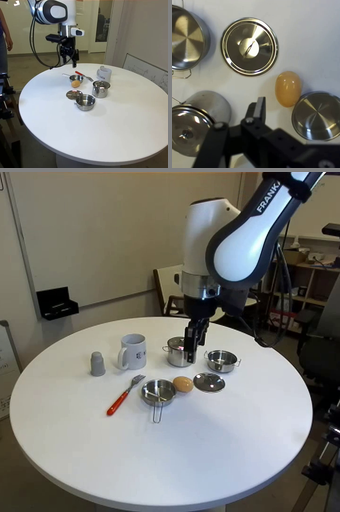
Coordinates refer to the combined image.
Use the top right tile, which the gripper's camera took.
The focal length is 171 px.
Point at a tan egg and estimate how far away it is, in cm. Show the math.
Pixel: (288, 89)
Edge pixels: (285, 107), (290, 71)
Size in the image = √((290 - 285)² + (107 - 71)²) = 36 px
Actual size ≈ 6.0 cm
Distance = focal length · actual size / size in the image = 171 · 6.0 / 36 = 28.5 cm
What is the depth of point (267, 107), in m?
0.328
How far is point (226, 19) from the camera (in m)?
0.283
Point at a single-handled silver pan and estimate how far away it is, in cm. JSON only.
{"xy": [320, 116], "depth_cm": 30.0}
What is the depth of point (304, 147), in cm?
8.5
